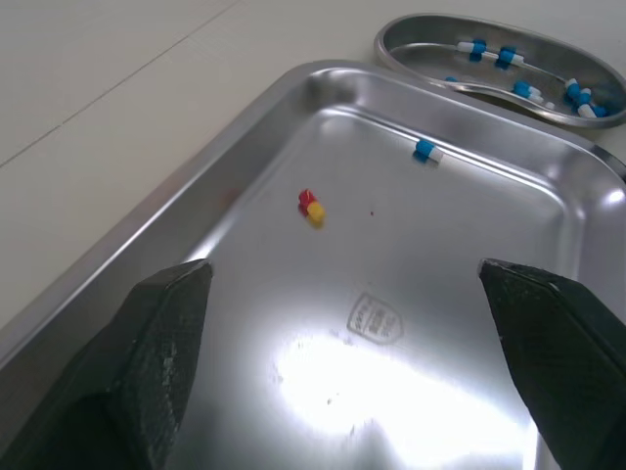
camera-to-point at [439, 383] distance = 0.155m
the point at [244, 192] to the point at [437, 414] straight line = 0.143m
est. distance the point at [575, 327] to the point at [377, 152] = 0.188m
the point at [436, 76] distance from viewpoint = 0.301m
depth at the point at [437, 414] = 0.147m
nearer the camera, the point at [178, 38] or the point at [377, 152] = the point at [377, 152]
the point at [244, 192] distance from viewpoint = 0.211m
